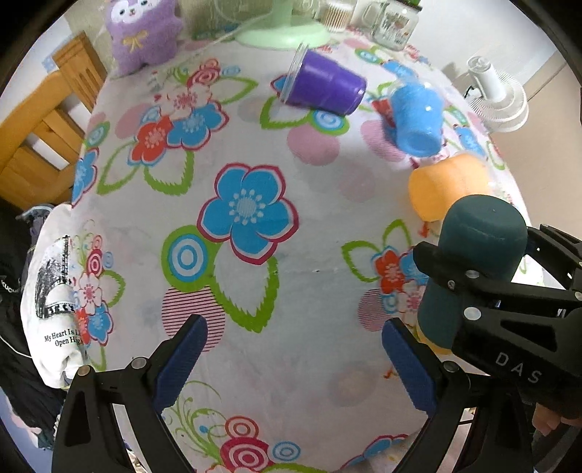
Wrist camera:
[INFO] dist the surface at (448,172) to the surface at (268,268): 0.19 metres
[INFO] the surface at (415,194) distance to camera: 0.20 metres
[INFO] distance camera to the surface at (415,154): 0.22 metres
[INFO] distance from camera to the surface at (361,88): 0.18 metres
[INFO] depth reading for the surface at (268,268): 0.18 metres
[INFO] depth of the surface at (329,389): 0.17 metres
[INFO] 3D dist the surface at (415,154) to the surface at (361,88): 0.10 metres
